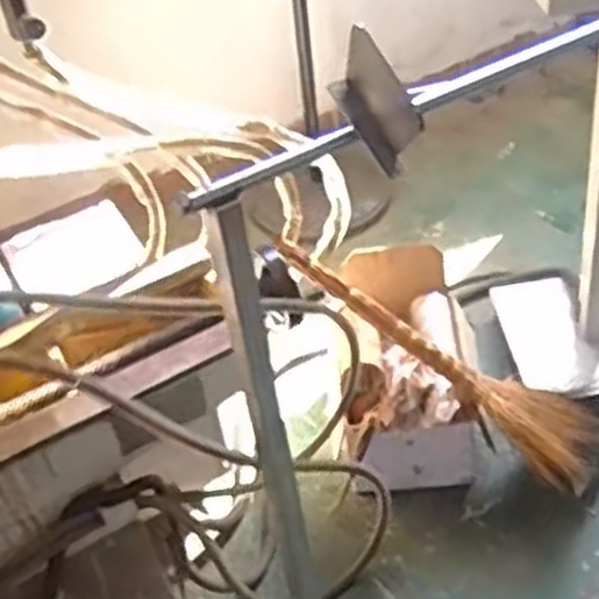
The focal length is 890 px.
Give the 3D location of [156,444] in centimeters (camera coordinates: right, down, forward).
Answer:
(-20.9, 21.2, 136.3)

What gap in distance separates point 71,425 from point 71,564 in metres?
0.254

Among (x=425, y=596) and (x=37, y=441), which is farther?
(x=425, y=596)

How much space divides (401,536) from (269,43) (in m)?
1.248

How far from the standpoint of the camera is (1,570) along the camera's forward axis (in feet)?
4.353

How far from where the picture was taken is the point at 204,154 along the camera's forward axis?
150.2 cm

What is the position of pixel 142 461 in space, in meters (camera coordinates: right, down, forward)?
(-0.232, 0.238, 1.377)

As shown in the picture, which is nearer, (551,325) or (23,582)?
(23,582)

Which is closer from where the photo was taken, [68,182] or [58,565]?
[58,565]

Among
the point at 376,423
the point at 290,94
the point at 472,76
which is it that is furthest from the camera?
the point at 290,94

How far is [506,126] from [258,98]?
0.744 meters

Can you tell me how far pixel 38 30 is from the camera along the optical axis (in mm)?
1042

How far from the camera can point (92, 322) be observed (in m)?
1.380

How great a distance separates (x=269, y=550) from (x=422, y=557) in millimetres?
288

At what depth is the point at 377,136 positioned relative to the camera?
91.6cm

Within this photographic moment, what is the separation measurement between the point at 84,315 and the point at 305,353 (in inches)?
27.15

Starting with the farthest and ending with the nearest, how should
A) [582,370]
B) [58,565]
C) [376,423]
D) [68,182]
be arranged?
[68,182] → [582,370] → [376,423] → [58,565]

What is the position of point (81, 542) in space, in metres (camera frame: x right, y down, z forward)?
(-0.316, 0.353, 1.373)

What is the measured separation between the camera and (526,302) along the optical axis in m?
2.048

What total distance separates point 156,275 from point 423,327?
2.123 feet

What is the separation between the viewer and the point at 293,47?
2261 millimetres

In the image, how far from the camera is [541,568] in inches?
65.39

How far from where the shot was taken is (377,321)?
1645 mm
